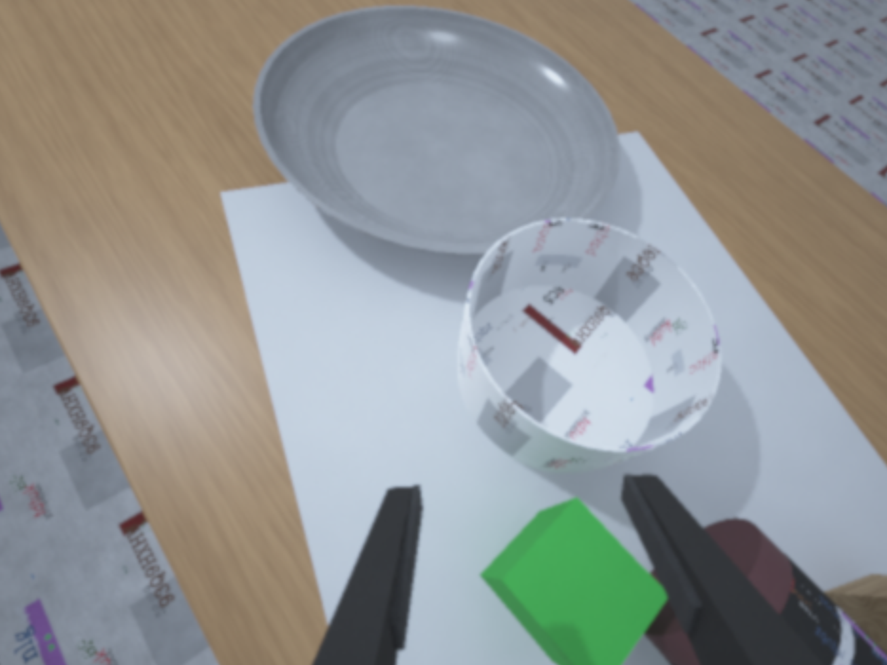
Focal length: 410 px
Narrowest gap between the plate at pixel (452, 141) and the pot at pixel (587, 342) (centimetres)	0.5
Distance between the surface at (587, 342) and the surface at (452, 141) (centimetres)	19.0
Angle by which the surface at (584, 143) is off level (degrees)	36
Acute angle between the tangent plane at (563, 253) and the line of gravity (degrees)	1
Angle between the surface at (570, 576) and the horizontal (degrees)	0
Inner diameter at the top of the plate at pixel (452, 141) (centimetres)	23.8
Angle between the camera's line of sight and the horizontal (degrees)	60
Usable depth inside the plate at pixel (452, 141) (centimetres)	3.1
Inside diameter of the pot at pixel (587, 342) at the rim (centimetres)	12.4
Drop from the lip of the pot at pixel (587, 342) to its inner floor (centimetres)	5.6
